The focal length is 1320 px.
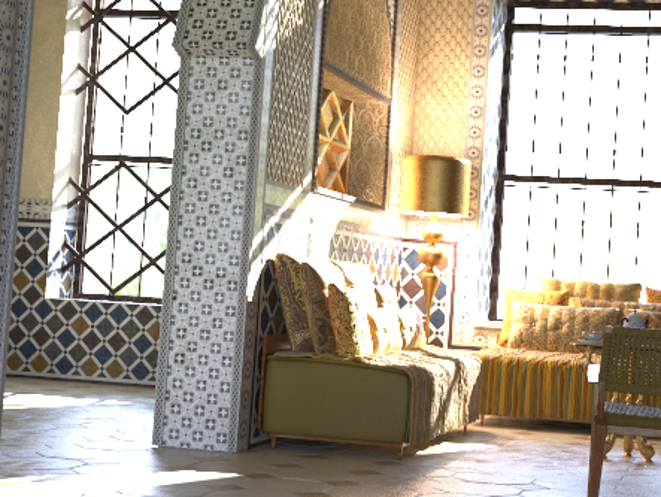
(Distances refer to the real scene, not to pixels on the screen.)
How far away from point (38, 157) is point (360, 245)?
5.14m

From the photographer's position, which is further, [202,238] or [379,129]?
[379,129]

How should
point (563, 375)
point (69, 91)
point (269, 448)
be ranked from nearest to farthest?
point (269, 448), point (563, 375), point (69, 91)

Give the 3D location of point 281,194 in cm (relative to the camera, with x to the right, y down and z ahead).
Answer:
(-40, -45, 1119)

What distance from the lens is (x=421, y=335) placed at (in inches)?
505

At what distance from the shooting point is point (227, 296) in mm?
10550

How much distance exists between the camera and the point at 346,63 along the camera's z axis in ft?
41.7

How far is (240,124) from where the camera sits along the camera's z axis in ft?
34.7

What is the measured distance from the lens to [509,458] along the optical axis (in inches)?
430

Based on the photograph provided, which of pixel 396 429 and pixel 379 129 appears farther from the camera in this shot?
pixel 379 129

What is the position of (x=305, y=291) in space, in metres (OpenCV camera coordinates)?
(-0.20, 0.35, 10.98)

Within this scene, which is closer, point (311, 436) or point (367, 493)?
point (367, 493)

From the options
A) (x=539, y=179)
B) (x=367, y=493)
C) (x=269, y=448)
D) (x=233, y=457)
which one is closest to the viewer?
(x=367, y=493)

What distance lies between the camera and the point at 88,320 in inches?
647

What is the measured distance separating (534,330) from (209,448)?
4.71 m

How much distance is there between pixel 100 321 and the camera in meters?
16.4

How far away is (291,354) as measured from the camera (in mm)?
10759

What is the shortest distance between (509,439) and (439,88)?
4662 millimetres

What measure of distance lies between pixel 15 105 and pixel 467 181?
770cm

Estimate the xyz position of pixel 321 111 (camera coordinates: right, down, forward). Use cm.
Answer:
(-8, -133, 1288)

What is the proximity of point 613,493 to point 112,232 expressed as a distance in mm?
9090

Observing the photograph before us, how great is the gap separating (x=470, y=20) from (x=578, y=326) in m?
3.85

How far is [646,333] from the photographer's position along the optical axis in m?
8.17
